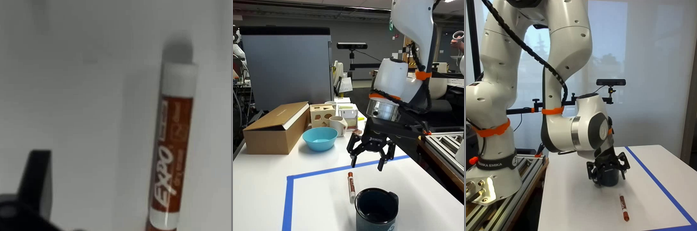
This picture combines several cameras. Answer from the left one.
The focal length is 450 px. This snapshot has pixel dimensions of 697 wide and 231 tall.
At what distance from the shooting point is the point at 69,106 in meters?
0.231

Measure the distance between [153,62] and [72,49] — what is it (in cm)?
4.5

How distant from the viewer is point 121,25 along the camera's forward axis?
0.232 metres

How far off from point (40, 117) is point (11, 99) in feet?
0.058

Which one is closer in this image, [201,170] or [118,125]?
[118,125]

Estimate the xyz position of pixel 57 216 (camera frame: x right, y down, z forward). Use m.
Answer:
(-0.032, 0.055, 0.243)

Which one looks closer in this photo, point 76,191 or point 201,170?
point 76,191

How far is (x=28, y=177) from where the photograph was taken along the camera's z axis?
0.133m

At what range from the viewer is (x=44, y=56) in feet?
0.724

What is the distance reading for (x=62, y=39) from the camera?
222 mm

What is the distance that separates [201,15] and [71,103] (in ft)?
0.278

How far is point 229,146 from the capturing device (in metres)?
0.273

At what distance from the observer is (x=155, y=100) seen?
0.249 metres

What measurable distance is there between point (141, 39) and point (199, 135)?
0.067 meters

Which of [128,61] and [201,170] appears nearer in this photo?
[128,61]

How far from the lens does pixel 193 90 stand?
0.790 ft

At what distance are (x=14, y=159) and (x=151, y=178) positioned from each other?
79 mm

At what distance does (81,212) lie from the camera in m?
0.248

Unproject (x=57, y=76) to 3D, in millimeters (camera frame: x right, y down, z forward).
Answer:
(-29, -20, 225)

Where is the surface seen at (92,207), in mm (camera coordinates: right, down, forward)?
(-13, 51, 249)

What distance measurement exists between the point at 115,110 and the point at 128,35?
0.040 metres
